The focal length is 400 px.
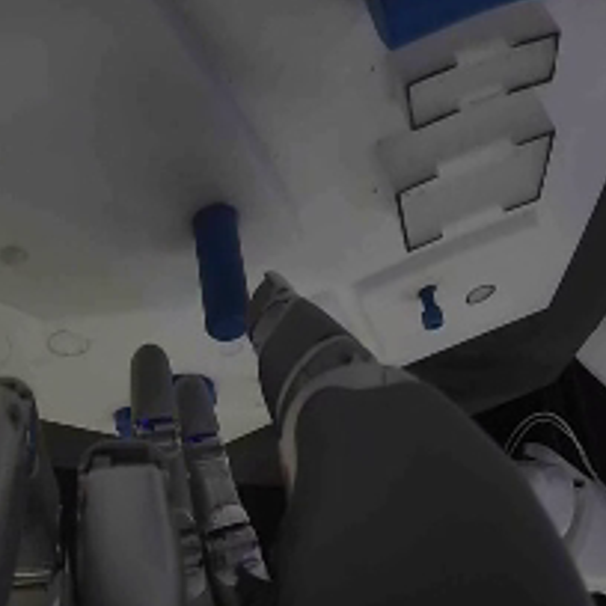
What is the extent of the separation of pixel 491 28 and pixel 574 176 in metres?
0.117

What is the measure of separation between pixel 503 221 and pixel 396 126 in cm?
9.5

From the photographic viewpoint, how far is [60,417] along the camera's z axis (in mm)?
245

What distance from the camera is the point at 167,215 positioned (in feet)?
0.449

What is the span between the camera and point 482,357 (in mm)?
424

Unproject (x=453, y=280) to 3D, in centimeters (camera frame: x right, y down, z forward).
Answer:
(9.5, -1.5, 25.0)

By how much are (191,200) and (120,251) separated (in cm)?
3.1

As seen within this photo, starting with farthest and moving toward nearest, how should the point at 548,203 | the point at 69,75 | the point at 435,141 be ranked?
the point at 548,203 → the point at 435,141 → the point at 69,75

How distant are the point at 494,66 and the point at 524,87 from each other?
1.6 centimetres

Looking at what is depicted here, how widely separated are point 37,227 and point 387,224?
15.0 centimetres

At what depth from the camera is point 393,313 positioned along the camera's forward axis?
270mm

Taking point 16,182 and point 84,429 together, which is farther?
point 84,429

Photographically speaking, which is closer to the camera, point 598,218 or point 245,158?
point 245,158

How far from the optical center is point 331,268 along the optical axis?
0.703 feet

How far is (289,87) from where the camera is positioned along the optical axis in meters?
0.128

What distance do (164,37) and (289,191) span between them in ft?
0.253

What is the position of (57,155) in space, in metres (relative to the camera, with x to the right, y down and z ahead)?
(-0.068, -0.037, 0.103)

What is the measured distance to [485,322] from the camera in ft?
1.084

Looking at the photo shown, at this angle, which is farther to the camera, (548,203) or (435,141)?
(548,203)

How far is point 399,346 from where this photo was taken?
1.059 ft

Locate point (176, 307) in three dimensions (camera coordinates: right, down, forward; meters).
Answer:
(-0.059, 0.000, 0.185)

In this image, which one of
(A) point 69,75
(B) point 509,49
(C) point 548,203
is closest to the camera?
(A) point 69,75

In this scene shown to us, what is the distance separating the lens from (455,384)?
0.477 metres
